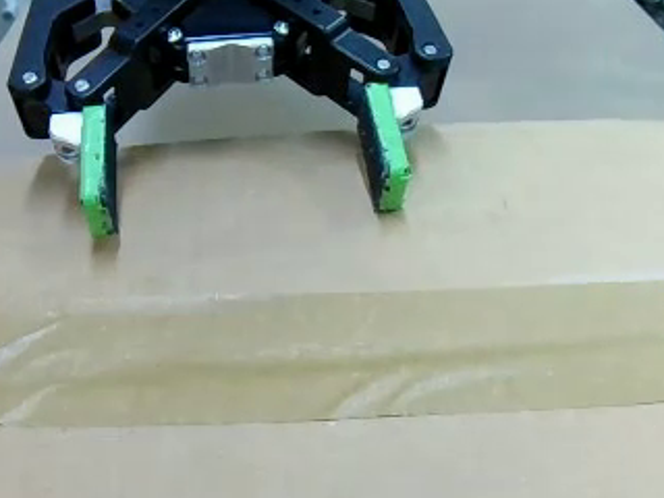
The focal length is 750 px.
| the spot at pixel (104, 374) depth value | 7.6 inches |
| point-to-point distance the spot at pixel (555, 451)–the spot at pixel (131, 422) | 4.1 inches |
| camera range gap the spot at pixel (88, 368) over the spot at pixel (555, 451) | 1.3 inches |
| real distance the spot at pixel (88, 368) to the spot at pixel (104, 374) | 0.2 inches |
| deeper of the spot at pixel (457, 297) and the spot at pixel (351, 156) | the spot at pixel (351, 156) |
| estimated depth of the spot at pixel (333, 262) | 8.9 inches |
| distance camera to the spot at pixel (131, 422) | 7.1 inches |
| 3D dist the spot at pixel (457, 297) to the spot at pixel (333, 262) | 1.5 inches |
